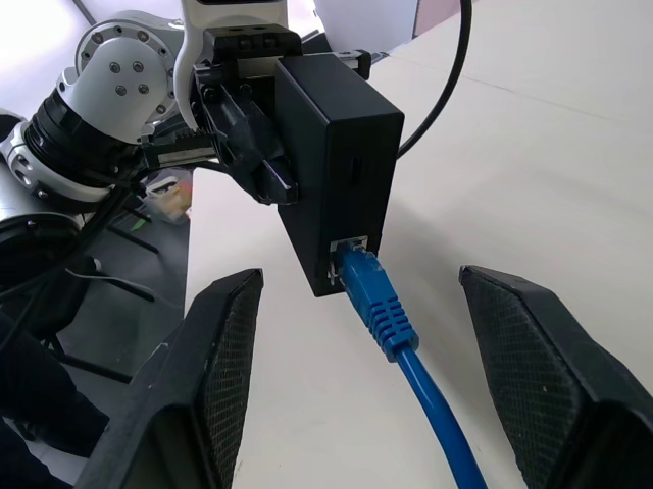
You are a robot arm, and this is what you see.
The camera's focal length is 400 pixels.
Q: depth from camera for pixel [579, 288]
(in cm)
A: About 22.8 cm
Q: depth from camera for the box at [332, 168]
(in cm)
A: About 11.1 cm
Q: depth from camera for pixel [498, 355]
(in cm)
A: About 8.1 cm
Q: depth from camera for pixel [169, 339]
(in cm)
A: About 6.9 cm
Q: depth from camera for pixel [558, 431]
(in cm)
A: About 6.1 cm
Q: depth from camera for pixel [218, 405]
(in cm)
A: About 6.3 cm
